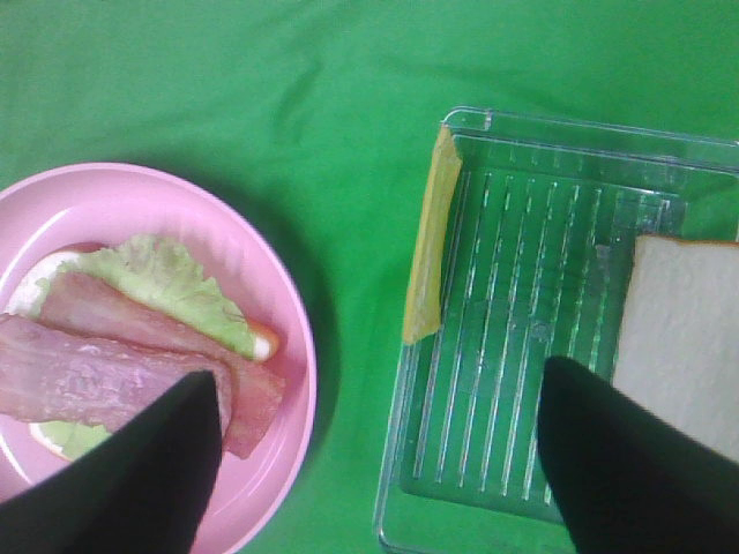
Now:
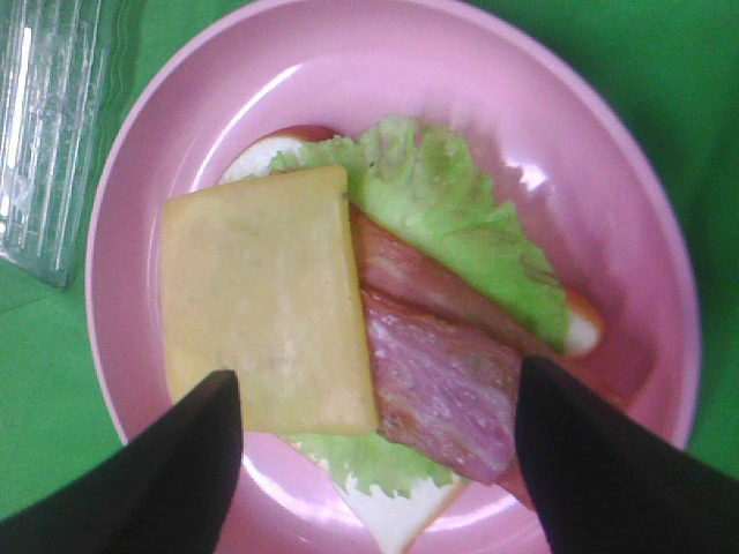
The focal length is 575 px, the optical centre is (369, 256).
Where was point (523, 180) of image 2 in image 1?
[226, 264]
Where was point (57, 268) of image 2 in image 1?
out of view
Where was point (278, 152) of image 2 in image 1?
[62, 261]
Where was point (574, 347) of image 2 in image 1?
[259, 355]
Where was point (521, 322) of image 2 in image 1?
[227, 346]
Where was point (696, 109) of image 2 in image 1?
[310, 220]
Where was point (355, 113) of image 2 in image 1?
[117, 233]
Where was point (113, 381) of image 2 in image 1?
out of view
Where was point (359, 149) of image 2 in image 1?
[118, 255]
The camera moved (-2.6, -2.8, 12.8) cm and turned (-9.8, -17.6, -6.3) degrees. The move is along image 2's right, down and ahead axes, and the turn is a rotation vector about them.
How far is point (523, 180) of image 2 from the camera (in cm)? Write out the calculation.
Same point in image 1: (226, 264)
Lens distortion: small
Corrected for the turn = (226, 264) rotated by (9.8, 17.6, 6.3) degrees = (410, 160)
Shift in x = 410 - 523 = -113 px
Pixels from centre = 410 - 369 = 41 px
Depth = (focal length * move right - pixels from centre * move ahead) / shift = (575 * (-2.6) - 41 * 12.8) / (-113) = (-1495 - 524.8) / (-113) = -2019.8 / (-113) = 17.9 cm
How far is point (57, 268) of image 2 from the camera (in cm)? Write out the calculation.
Same point in image 1: out of view, so can't triangulate
Depth ≈ 27.2 cm
